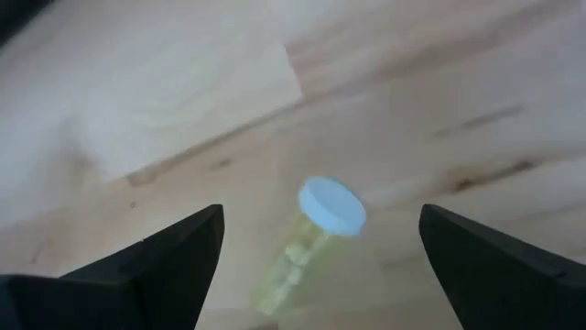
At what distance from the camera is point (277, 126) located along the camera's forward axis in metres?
0.13

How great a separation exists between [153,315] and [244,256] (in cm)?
8.8

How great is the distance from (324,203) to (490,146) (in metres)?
0.07

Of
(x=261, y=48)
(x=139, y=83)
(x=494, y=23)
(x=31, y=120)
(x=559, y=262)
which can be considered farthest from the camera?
(x=31, y=120)

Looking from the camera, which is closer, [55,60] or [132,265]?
[132,265]

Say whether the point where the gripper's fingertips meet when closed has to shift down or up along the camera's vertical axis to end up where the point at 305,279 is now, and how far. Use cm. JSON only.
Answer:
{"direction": "down", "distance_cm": 3.6}

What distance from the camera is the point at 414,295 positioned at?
12.8 cm

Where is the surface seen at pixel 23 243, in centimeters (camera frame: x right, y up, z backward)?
(-19.5, -5.5, -21.2)

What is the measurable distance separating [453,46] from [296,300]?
0.425ft

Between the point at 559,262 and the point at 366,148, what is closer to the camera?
the point at 559,262

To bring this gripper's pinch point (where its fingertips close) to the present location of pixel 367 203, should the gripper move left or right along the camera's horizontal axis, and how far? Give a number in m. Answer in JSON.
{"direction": "right", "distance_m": 0.020}

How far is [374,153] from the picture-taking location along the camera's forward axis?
0.12 m

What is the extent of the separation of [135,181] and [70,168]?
50 mm

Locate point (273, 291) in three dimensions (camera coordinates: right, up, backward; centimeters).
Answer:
(-1.1, -6.4, -15.1)

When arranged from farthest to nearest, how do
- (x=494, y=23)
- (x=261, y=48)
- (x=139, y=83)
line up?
(x=139, y=83)
(x=261, y=48)
(x=494, y=23)

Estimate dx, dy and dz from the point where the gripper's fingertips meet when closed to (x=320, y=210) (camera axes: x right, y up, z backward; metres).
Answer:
(0.001, -0.001, -0.022)

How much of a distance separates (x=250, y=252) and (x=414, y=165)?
0.290 ft

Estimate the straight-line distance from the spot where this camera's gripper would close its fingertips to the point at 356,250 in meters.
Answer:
0.03

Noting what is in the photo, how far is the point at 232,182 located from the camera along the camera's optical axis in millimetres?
143

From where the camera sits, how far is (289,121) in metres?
0.13

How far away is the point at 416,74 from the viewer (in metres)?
0.11

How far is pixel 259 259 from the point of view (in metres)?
0.15

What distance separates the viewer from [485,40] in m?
0.10

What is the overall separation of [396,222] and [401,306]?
0.132ft

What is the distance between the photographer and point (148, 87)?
0.14 m

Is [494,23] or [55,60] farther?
[55,60]

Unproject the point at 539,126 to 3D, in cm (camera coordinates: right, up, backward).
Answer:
(8.3, 1.3, -9.9)
